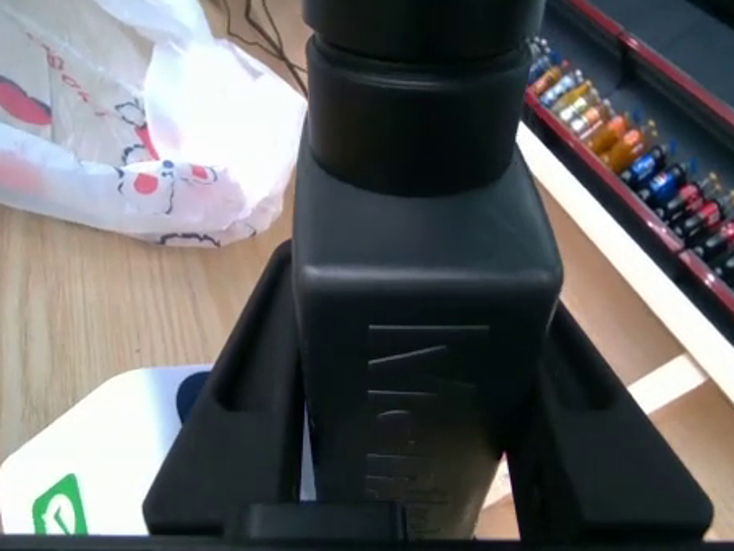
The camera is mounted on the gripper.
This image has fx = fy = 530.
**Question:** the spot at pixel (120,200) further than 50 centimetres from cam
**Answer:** No

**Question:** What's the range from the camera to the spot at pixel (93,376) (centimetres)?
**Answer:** 18.3 centimetres from the camera.

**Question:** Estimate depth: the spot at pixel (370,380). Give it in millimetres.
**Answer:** Estimated at 80 millimetres.

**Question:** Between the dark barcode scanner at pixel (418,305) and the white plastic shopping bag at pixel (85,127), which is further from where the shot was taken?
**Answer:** I'd go with the white plastic shopping bag.

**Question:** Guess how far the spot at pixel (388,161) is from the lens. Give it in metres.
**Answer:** I'd estimate 0.071 metres.

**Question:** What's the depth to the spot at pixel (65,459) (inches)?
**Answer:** Looks like 5.1 inches.

